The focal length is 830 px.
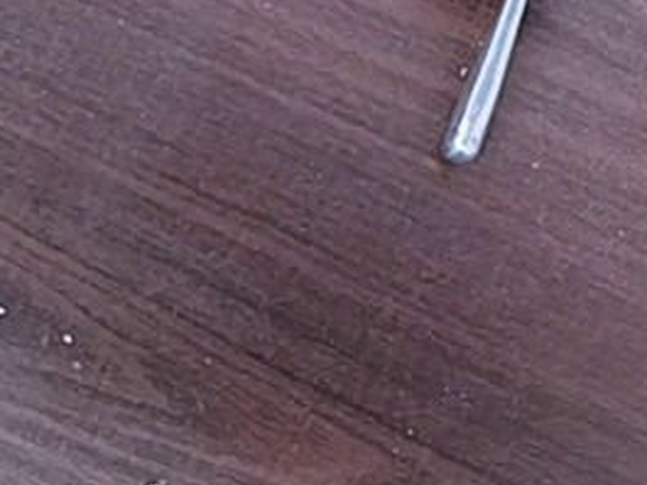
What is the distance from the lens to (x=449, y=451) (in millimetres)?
239

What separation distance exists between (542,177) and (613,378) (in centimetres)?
6.8

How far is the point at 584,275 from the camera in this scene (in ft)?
0.85

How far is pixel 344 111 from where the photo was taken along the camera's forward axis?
0.25 metres

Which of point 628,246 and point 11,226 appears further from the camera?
point 628,246

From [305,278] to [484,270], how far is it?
5.6 cm

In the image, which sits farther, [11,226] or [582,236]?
[582,236]

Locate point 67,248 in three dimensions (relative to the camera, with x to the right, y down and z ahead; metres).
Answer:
(-0.073, 0.002, 0.229)

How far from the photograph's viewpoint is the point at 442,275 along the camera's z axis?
0.25 metres

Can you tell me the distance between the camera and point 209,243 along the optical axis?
23.7 cm

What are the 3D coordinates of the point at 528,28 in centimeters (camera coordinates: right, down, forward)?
(7.1, -7.2, 27.4)

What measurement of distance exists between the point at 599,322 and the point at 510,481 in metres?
0.06

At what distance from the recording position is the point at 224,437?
8.92 inches

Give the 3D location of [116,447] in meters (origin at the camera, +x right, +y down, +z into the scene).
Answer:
(-0.056, 0.057, 0.220)

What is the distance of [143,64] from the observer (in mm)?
245

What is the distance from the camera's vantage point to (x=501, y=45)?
0.806 ft

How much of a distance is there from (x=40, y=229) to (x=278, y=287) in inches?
2.77

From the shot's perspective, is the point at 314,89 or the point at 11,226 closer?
the point at 11,226

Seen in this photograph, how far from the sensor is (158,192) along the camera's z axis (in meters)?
0.24

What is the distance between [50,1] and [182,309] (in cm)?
10.6
